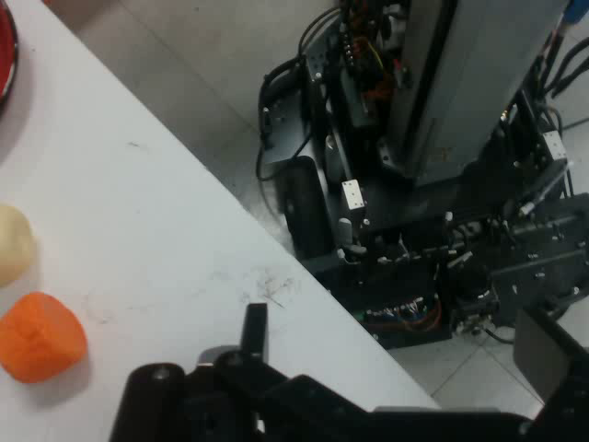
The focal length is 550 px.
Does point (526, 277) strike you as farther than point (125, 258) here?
Yes

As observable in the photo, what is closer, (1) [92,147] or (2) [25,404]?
(2) [25,404]

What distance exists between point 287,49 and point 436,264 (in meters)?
0.804

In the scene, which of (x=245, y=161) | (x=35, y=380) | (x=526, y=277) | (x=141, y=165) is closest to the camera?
(x=35, y=380)

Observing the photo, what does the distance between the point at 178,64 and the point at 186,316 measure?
1252 mm

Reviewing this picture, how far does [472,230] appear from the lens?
1.045 meters

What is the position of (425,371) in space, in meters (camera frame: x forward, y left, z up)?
(1.298, -0.303, -0.351)

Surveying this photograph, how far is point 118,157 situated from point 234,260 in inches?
5.82

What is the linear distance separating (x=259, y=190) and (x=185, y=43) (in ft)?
1.650

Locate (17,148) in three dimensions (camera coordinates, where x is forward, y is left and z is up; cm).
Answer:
(52.2, 25.8, 6.7)

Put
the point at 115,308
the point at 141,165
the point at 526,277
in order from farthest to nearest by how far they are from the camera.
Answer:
the point at 526,277
the point at 141,165
the point at 115,308

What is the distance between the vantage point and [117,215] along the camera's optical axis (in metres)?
0.496

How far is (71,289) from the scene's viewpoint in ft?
1.563

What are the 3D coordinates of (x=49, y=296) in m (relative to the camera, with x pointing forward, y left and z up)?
(0.450, 0.197, -0.061)

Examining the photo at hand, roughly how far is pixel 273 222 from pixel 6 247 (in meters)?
0.993

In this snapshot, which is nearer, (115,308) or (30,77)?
(115,308)

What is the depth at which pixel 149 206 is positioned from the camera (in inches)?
19.59

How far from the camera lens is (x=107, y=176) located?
1.670 ft

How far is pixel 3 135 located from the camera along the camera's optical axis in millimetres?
527

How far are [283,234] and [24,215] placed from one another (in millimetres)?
928

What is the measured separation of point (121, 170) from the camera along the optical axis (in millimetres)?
510

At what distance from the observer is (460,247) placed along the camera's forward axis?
1035 millimetres

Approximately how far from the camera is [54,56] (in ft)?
1.814
